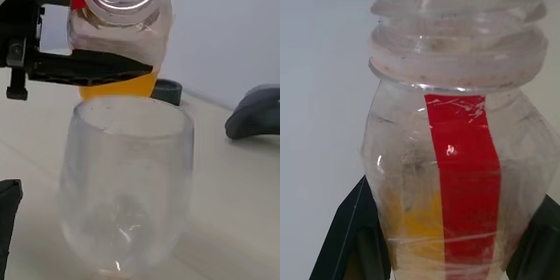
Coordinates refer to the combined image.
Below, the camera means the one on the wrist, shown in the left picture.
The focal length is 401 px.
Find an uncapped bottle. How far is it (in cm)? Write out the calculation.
Location: (116, 17)
Edge pixels: (69, 18), (171, 18)
Size in pixels = 171 - 69 = 102 px
Real size ≈ 5.7 cm
Distance from the camera = focal length × real size / size in pixels = 401 × 5.7 / 102 = 22.4 cm
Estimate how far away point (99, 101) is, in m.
0.192
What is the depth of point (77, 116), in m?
0.177
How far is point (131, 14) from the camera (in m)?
0.209
